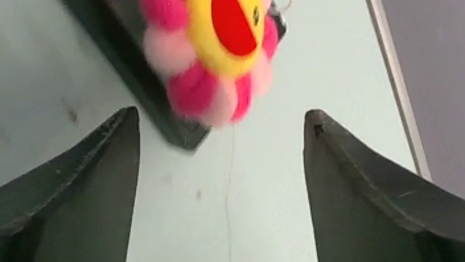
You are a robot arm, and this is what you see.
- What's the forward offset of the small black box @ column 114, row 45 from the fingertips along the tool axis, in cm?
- 2.0 cm.
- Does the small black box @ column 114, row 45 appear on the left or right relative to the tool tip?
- Left.
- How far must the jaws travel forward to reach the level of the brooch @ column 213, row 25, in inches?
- 1.0 in.
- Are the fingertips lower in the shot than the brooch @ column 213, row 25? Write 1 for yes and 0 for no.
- 1.
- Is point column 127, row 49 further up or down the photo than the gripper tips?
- Up.
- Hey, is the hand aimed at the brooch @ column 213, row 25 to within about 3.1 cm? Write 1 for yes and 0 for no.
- 1
